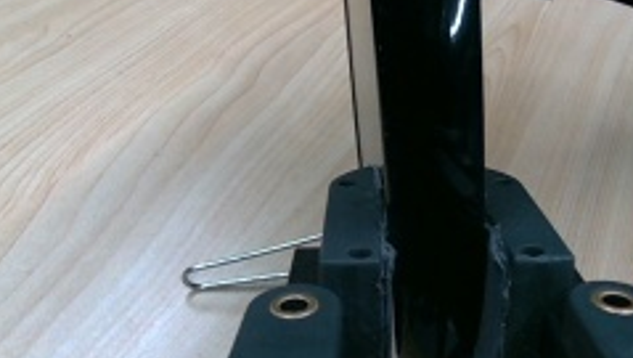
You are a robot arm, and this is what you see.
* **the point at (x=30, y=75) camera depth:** 320 millimetres
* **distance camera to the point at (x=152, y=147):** 286 millimetres
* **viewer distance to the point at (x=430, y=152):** 84 millimetres
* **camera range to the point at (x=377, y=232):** 90 millimetres
